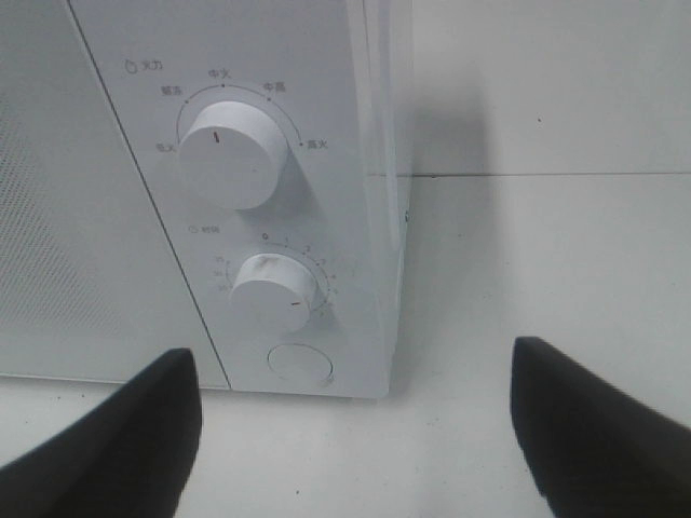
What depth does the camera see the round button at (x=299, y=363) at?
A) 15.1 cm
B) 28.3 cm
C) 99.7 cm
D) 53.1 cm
B) 28.3 cm

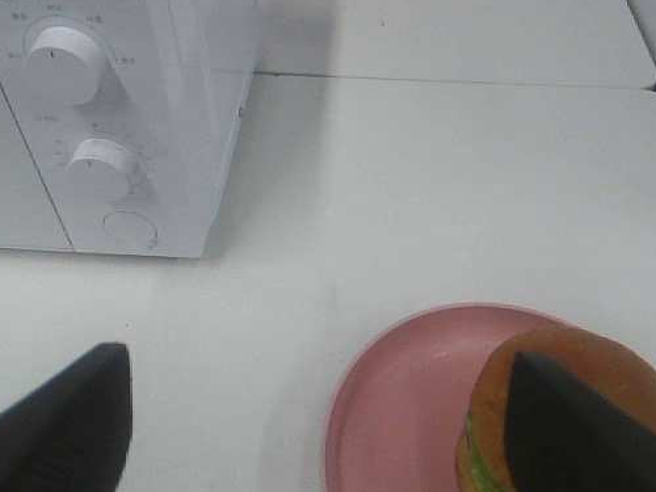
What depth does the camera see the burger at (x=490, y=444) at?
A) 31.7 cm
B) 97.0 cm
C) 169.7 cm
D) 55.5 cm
A) 31.7 cm

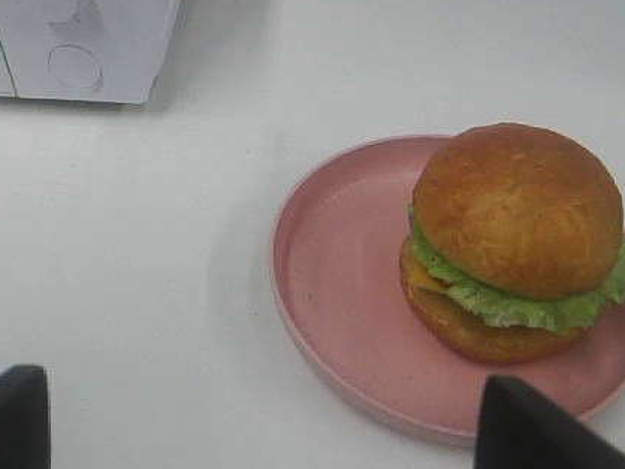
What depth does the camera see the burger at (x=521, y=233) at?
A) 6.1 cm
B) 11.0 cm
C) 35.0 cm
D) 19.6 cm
C) 35.0 cm

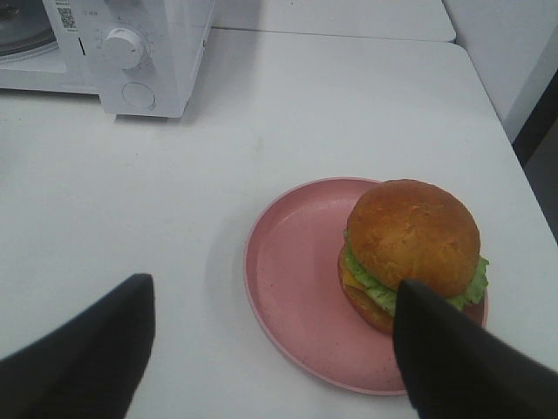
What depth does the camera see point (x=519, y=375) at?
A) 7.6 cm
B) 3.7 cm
A) 7.6 cm

